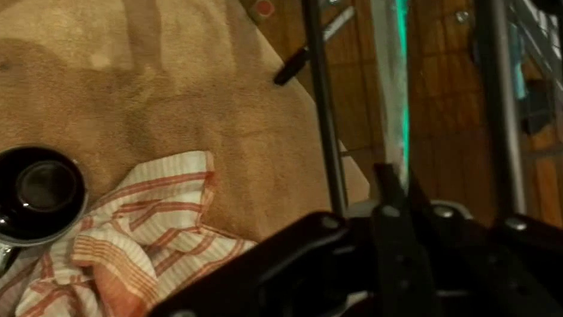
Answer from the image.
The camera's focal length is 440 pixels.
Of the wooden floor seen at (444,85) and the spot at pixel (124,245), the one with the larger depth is the wooden floor seen at (444,85).
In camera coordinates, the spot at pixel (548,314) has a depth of 7.6 centimeters.
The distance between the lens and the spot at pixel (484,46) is 18.7 centimeters.
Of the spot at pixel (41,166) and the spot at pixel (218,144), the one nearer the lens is the spot at pixel (41,166).
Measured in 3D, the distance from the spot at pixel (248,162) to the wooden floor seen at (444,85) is 28.4 centimeters.
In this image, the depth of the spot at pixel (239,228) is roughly 46.4 centimeters.
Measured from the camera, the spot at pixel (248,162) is 46.7 centimeters away.
